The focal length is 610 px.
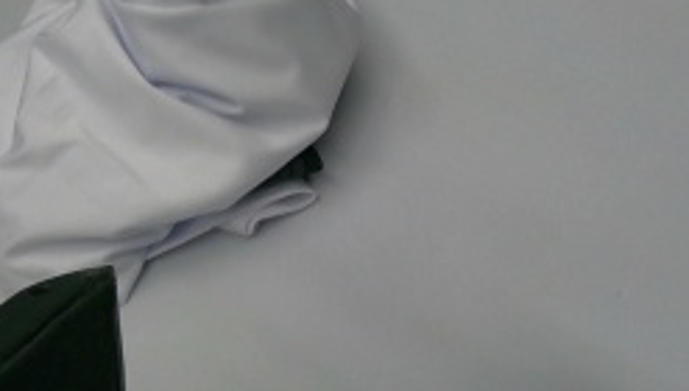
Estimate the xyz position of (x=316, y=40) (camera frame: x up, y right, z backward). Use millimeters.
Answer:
(62, -11, -249)

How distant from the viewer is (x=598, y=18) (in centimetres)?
32.2

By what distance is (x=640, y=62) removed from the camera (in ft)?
0.956

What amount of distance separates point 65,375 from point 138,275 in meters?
0.164

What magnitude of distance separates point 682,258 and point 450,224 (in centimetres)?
8.2

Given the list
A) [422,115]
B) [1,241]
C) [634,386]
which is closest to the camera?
[634,386]

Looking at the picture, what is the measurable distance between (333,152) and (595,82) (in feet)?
0.419

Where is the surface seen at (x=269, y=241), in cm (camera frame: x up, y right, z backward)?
(-1.8, -2.9, -23.6)

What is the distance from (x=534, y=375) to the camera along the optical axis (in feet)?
0.604

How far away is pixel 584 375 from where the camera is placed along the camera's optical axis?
18.2 centimetres

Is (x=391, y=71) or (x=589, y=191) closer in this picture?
(x=589, y=191)

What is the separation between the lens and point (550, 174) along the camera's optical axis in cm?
24.6

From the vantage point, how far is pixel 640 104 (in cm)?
27.0

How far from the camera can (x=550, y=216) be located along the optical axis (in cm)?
23.0

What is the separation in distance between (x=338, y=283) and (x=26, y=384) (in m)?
0.157

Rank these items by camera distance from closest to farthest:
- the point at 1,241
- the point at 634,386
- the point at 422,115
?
the point at 634,386 → the point at 1,241 → the point at 422,115

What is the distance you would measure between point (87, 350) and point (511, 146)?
21.5 cm

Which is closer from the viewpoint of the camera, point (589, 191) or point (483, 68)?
point (589, 191)

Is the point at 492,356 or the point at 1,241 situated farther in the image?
the point at 1,241

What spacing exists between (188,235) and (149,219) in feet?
0.073

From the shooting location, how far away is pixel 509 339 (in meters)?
0.195

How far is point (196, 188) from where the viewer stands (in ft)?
0.724

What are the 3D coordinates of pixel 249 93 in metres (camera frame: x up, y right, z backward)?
(0.038, -0.035, -0.232)
